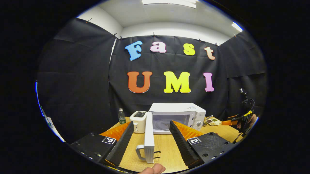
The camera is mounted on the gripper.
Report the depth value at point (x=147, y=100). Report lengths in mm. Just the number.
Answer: 896
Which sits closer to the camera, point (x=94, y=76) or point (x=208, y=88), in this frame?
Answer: point (x=94, y=76)
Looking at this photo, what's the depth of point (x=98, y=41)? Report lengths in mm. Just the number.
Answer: 585
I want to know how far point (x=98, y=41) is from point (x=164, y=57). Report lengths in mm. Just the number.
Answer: 909
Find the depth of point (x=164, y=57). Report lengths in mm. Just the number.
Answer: 937
